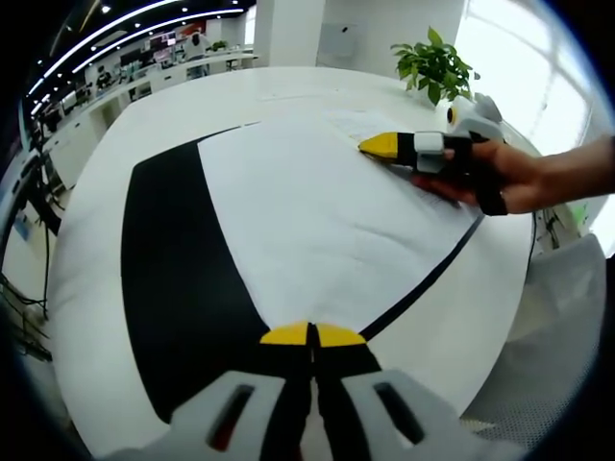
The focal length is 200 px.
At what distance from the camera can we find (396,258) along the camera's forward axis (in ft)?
0.502

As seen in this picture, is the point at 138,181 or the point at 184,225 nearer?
the point at 184,225

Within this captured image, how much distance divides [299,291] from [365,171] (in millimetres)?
156

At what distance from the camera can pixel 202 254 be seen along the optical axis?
0.473 feet

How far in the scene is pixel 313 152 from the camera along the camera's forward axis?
0.235 meters

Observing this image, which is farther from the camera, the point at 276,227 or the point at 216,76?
the point at 216,76

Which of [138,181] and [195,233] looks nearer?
[195,233]

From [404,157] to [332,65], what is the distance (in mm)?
3515

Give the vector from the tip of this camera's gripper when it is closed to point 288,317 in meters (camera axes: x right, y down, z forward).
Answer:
(-0.017, -0.002, 0.006)

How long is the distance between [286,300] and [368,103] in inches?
20.52

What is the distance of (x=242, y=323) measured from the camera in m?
0.118

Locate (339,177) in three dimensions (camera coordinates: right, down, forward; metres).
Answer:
(0.032, -0.056, 0.208)

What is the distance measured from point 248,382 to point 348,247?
123mm

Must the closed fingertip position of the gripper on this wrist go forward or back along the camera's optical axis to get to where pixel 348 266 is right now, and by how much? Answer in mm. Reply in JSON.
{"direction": "forward", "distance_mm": 32}

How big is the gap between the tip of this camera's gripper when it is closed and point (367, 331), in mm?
38

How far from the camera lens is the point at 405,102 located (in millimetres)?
566

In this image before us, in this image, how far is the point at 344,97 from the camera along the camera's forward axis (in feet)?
1.457

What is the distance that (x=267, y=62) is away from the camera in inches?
76.61

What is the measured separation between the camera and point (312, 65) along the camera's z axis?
226.8 cm

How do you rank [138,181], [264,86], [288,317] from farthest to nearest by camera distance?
[264,86]
[138,181]
[288,317]

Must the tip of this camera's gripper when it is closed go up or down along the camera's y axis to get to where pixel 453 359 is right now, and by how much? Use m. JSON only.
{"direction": "down", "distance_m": 0.047}

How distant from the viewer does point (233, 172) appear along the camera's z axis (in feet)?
0.668

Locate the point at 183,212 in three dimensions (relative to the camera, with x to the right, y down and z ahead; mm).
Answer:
(-121, -17, 166)

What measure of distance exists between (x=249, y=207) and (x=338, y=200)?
8.2 centimetres

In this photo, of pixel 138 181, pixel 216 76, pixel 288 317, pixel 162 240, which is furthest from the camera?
pixel 216 76

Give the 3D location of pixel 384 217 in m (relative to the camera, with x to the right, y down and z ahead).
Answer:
(0.069, -0.012, 0.179)

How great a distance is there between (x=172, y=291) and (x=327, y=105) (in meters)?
0.433
